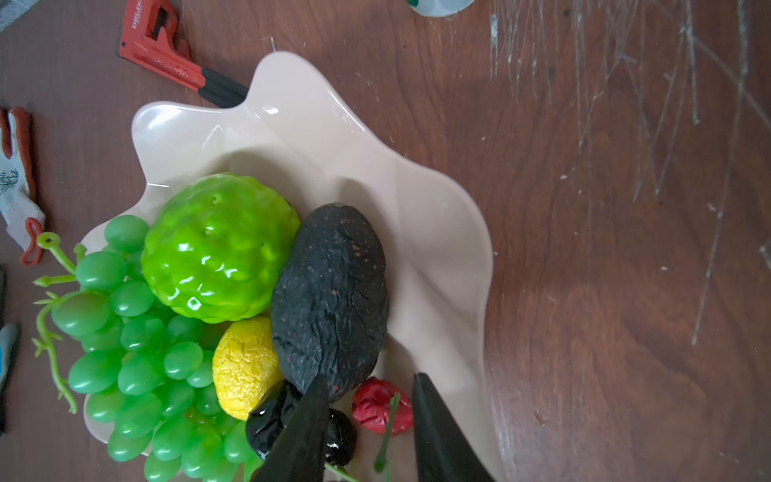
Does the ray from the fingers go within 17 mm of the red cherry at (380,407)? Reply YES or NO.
NO

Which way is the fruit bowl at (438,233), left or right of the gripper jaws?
right

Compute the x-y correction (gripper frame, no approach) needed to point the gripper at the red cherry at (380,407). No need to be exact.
right: 5 mm, then down: 34 mm

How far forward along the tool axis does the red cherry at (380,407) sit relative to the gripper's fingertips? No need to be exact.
16 mm

